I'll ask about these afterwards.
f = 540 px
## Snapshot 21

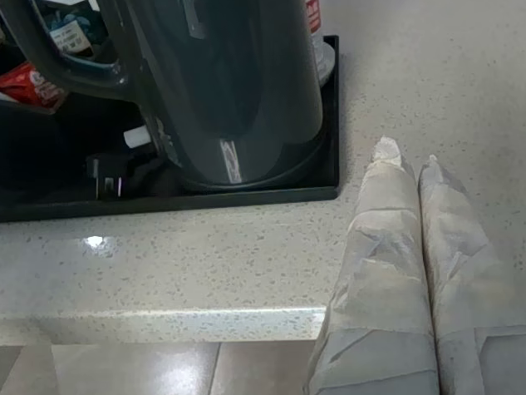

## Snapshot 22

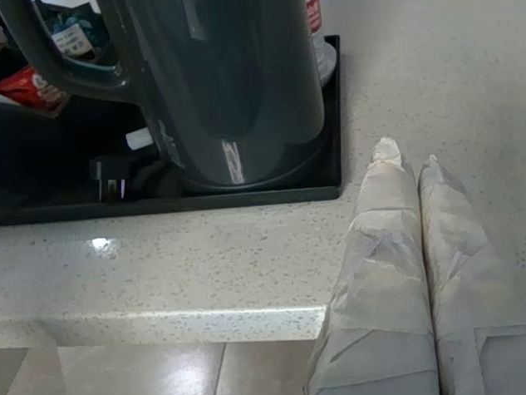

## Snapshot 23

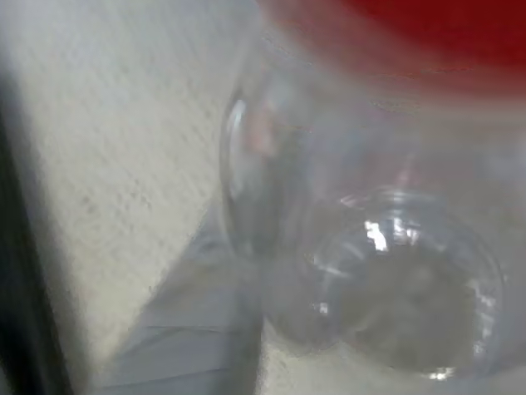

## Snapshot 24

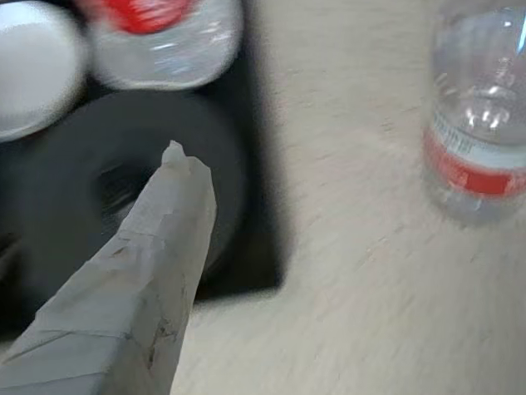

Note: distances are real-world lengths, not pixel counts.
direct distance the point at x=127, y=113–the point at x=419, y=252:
7.4 in
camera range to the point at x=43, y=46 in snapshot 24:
14.8 in
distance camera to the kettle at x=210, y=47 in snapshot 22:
13.5 in
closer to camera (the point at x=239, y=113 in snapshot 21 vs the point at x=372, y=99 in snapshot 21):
the point at x=239, y=113 in snapshot 21
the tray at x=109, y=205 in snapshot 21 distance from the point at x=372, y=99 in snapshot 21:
9.4 in
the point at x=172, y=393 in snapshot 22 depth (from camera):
50.2 in
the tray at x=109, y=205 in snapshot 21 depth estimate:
16.9 in
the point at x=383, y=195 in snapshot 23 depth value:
7.0 in
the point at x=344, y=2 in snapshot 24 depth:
13.9 in
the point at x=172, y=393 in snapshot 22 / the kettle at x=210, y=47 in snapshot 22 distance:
43.1 in
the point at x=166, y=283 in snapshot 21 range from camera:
14.9 in
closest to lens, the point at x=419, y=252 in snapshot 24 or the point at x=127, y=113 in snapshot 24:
the point at x=419, y=252 in snapshot 24
